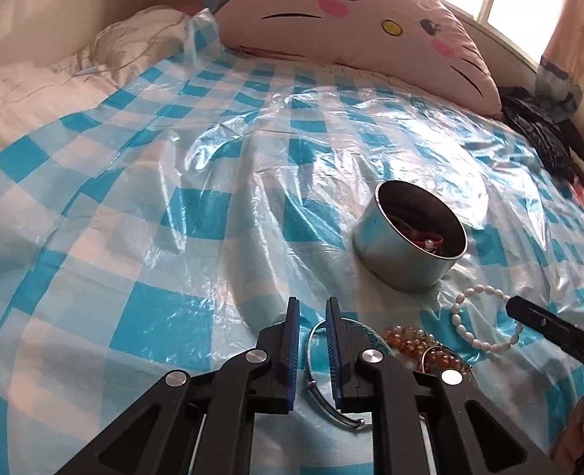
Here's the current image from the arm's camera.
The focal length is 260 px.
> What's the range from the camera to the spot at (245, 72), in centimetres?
It's about 56.7 centimetres away.
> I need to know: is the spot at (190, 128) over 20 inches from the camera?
no
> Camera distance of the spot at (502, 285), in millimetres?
Somewhere near 223 millimetres.
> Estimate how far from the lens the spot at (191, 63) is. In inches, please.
It's about 17.5 inches away.
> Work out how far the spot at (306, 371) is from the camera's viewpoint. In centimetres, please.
It's roughly 12.5 centimetres from the lens.
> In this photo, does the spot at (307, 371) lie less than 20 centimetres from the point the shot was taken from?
yes
